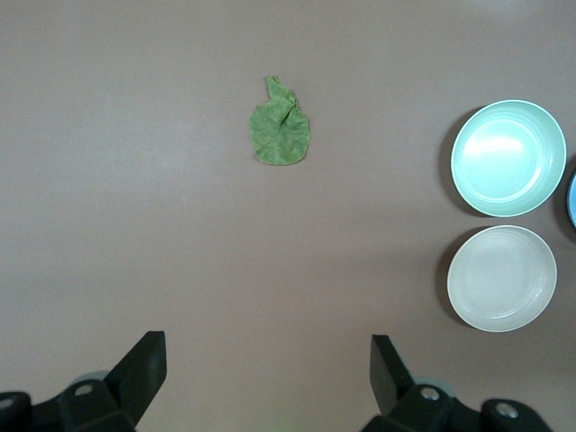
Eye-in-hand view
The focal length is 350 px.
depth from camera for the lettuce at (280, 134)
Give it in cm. 60.3 centimetres
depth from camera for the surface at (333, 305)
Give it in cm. 64.5 centimetres
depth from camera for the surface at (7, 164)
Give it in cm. 60.7 centimetres
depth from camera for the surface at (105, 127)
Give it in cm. 60.1 centimetres
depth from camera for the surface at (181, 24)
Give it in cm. 58.2 centimetres
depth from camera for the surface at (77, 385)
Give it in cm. 10.9 centimetres
